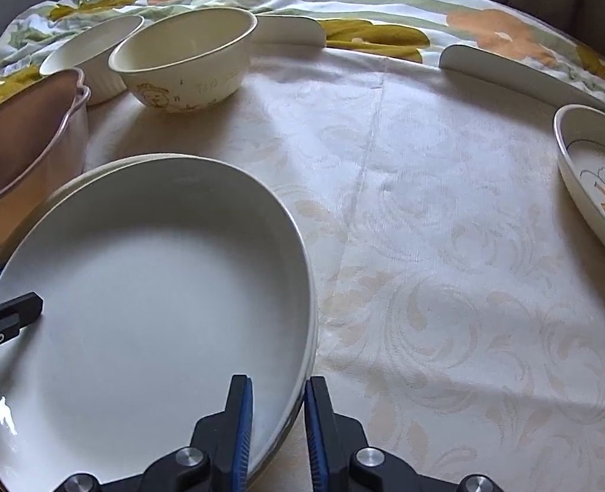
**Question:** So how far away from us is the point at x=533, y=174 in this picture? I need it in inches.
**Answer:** 8.5 inches

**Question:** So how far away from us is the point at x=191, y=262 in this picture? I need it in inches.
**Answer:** 6.2 inches

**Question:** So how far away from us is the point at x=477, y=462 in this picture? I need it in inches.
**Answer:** 5.0 inches

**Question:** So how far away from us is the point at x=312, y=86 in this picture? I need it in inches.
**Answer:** 10.5 inches

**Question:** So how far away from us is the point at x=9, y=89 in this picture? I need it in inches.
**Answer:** 22.9 inches

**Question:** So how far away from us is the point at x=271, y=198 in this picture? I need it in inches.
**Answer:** 5.9 inches

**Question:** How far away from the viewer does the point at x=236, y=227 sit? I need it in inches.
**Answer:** 6.2 inches

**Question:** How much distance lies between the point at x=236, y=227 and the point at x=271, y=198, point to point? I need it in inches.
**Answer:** 0.8 inches

